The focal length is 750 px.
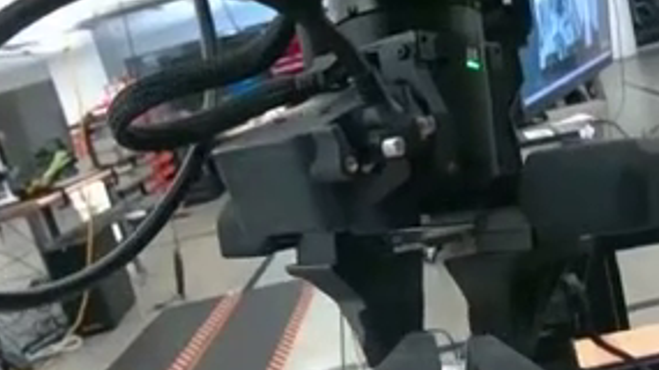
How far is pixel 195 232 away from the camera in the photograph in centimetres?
552.9

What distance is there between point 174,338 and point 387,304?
3.669 m

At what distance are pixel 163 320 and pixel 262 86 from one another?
409.5 centimetres

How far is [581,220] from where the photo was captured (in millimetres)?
233

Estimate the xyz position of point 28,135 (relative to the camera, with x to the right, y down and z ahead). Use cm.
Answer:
(-188.1, -30.3, 488.0)

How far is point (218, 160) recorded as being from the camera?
0.788 ft

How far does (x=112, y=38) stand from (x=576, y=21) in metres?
4.381

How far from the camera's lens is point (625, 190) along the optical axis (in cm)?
22.7

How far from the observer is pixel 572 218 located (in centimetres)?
23.4

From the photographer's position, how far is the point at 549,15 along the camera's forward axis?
3.553ft

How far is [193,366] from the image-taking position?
3371 mm

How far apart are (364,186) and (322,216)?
1.6cm

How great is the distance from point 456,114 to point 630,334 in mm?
626

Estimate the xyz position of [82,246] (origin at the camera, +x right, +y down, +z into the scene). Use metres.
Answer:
(-1.394, 0.355, 4.339)

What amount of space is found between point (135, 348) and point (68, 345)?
0.528 m

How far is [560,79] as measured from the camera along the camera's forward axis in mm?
1125

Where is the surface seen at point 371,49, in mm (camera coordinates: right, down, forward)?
(15, -46, 258)

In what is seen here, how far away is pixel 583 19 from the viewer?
127.0cm
